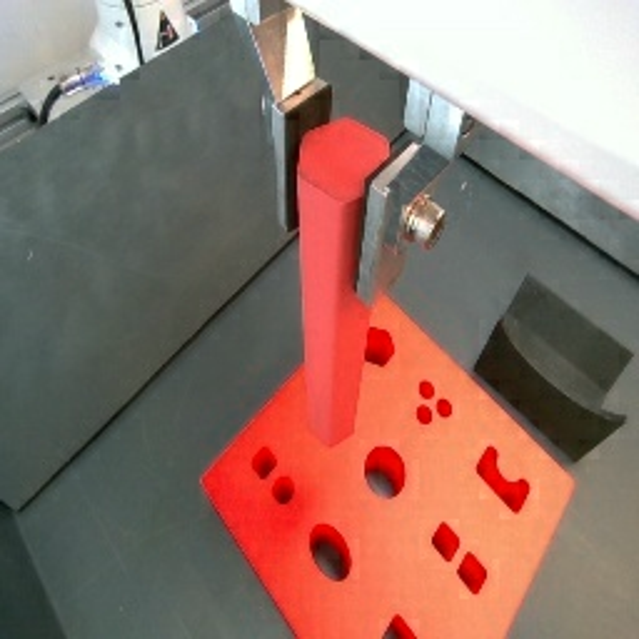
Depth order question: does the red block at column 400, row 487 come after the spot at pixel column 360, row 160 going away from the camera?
Yes
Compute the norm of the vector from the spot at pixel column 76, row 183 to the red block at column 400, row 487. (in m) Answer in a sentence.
As the crow flies, the spot at pixel column 76, row 183 to the red block at column 400, row 487 is 0.373 meters.
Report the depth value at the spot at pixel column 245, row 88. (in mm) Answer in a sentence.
The distance between the lens and the spot at pixel column 245, row 88 is 460 millimeters.
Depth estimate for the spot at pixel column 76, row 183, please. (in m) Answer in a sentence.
The spot at pixel column 76, row 183 is at a depth of 0.372 meters.
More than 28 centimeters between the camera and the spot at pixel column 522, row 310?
Yes
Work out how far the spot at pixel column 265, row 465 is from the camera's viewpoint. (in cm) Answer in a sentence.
From the viewpoint of this photo, the spot at pixel column 265, row 465 is 35.8 centimeters away.
